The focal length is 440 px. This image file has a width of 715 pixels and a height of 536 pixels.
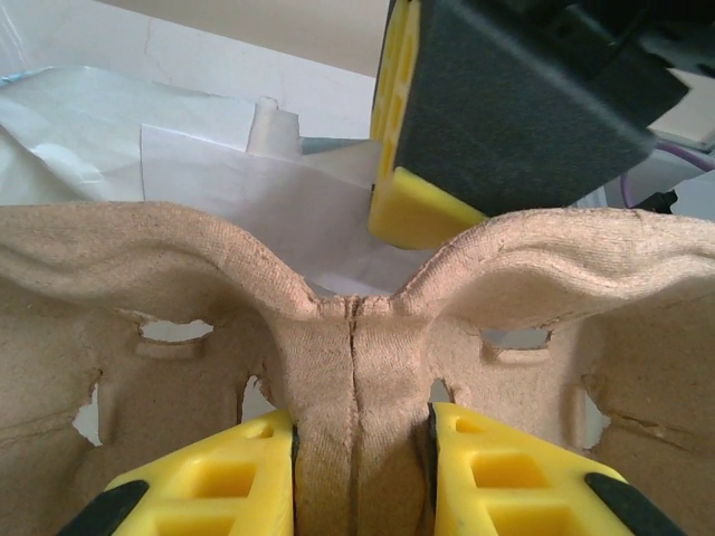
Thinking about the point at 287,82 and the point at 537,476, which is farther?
the point at 287,82

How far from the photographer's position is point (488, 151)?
0.307 feet

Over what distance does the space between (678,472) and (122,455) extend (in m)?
0.14

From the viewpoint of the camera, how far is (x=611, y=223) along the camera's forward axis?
8.5 cm

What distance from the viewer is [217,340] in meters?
0.11

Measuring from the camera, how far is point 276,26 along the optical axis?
0.57 meters

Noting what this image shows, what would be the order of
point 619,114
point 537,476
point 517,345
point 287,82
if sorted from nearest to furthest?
1. point 537,476
2. point 619,114
3. point 517,345
4. point 287,82

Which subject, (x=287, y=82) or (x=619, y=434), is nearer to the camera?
(x=619, y=434)

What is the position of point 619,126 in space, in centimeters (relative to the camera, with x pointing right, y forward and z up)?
(5.4, 8.9, 2.9)

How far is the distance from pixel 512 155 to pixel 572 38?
24 mm

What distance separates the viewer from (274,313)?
81mm

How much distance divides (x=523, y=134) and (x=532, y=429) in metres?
0.07

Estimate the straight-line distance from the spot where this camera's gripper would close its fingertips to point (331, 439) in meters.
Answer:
0.02

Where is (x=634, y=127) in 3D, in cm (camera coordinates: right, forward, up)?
(5.7, 9.0, 2.9)

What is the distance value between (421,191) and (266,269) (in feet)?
0.14

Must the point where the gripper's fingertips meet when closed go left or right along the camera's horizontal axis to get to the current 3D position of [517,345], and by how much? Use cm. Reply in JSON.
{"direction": "right", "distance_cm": 3.9}

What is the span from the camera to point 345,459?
76mm

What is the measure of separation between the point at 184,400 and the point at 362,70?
0.54 meters

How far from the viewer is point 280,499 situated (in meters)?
0.06

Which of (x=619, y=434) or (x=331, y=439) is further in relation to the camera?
(x=619, y=434)

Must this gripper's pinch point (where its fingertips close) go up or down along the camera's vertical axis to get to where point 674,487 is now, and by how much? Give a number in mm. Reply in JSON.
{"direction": "down", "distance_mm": 22}

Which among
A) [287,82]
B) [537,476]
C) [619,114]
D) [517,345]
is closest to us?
[537,476]

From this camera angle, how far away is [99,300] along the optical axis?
92 millimetres

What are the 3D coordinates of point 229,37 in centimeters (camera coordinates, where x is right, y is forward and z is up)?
(-15.9, 53.8, 28.4)

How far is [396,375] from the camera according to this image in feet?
0.26

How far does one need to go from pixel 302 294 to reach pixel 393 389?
0.94 inches

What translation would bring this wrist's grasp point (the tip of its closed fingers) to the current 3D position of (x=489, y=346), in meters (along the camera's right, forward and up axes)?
(0.030, 0.013, 0.016)
